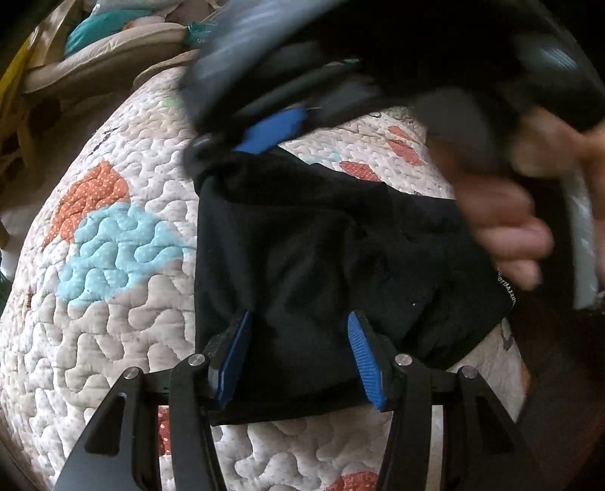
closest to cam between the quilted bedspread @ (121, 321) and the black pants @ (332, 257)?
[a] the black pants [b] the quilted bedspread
b
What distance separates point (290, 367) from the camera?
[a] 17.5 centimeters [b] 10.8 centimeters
b
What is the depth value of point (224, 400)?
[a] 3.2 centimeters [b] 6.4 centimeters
b
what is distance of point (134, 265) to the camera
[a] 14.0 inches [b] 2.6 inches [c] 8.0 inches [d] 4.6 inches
d
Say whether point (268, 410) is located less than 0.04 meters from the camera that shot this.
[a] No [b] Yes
a
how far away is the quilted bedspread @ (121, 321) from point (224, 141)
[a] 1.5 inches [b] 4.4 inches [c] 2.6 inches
b
